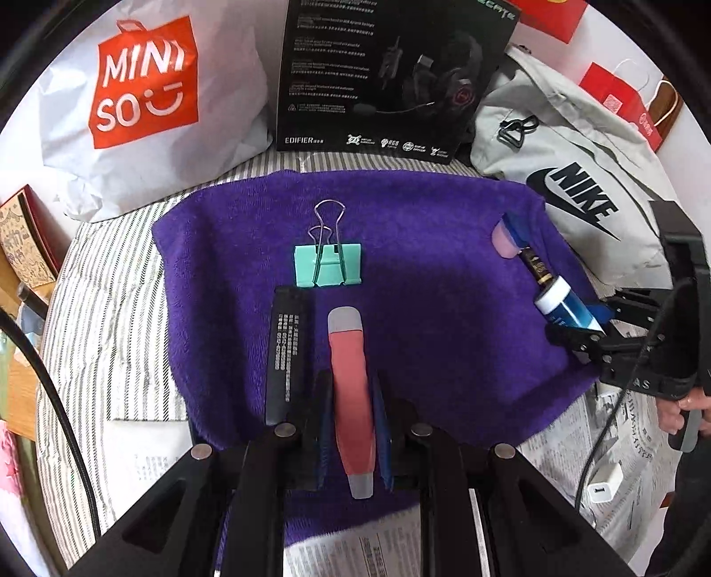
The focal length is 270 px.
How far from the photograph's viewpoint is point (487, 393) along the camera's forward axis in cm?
15.9

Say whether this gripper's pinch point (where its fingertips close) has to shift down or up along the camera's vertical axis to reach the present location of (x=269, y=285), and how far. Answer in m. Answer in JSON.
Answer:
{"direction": "up", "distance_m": 0.050}

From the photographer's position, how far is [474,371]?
0.17 meters

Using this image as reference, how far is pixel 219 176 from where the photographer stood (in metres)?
0.21

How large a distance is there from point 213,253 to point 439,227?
7.12 inches

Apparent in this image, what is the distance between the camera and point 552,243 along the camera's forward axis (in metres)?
0.22

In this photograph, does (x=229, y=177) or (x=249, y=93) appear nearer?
(x=249, y=93)

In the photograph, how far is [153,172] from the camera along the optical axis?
15.3 centimetres

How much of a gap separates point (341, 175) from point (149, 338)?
0.577 feet

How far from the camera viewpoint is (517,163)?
247 mm

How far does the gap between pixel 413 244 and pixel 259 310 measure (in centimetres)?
12.6

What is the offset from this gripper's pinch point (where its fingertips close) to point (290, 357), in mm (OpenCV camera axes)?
(-32, -9, 9)

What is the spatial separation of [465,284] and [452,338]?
0.05m

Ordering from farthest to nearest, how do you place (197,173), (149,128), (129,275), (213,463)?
1. (197,173)
2. (129,275)
3. (149,128)
4. (213,463)

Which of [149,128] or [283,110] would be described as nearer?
[149,128]

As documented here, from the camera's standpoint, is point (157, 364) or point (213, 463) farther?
point (157, 364)

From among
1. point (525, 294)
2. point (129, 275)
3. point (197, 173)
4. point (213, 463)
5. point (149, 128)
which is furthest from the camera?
point (525, 294)

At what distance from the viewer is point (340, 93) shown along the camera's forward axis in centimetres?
19.7

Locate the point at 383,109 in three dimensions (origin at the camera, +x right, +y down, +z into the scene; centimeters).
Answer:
(3.2, -19.8, 21.8)

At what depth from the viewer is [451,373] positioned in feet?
0.53

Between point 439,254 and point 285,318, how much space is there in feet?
0.43

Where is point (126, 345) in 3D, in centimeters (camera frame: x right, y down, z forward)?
(-15.1, 2.5, 13.5)

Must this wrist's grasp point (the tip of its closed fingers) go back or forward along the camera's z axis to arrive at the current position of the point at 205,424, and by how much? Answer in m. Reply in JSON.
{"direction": "back", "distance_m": 0.032}

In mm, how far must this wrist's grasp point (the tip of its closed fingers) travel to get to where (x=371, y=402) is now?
22

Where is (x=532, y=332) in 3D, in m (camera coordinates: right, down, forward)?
(0.149, 0.020, 0.189)

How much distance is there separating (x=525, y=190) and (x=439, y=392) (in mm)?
239

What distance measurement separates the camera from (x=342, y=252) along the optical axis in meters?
0.17
